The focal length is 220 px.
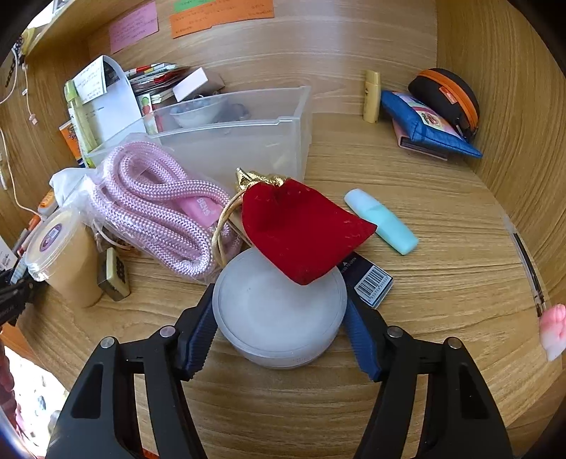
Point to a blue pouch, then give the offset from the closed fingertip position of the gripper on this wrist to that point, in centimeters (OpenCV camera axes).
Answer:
(425, 123), offset (18.3, -17.8, 7.6)

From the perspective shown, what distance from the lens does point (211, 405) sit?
0.279 feet

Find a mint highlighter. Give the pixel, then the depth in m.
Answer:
(382, 220), 0.152 m

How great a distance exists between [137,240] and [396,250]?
0.17 meters

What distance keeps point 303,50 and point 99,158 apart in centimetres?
37.5

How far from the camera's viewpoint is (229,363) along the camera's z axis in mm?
103

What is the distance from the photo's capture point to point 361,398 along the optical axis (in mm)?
83

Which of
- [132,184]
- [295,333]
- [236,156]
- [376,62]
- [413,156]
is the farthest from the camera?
[376,62]

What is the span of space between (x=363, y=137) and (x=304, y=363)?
314 mm

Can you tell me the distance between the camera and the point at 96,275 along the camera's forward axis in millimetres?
123

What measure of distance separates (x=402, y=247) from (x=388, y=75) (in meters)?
0.38

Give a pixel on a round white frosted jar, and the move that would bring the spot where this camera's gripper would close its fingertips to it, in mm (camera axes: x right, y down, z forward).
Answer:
[272, 314], offset (-4, -1, -37)

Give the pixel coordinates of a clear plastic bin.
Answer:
(241, 141)

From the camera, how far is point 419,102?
0.806 feet

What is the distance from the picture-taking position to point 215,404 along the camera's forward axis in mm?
85

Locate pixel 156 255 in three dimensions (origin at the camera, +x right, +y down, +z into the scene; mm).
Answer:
(-79, 13, 124)

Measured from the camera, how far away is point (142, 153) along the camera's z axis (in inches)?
4.91

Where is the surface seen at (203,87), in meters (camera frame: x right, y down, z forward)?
(-0.135, -0.260, 0.303)

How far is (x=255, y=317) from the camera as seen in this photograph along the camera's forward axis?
0.300 feet

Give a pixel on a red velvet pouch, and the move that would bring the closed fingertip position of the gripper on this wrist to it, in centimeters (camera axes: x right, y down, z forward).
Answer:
[301, 229], offset (1.0, -4.0, -1.2)

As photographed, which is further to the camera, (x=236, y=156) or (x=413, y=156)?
(x=413, y=156)

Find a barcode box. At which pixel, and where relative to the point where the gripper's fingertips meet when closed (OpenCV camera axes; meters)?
[371, 282], offset (0.055, -0.007, -0.006)

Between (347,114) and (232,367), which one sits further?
(347,114)
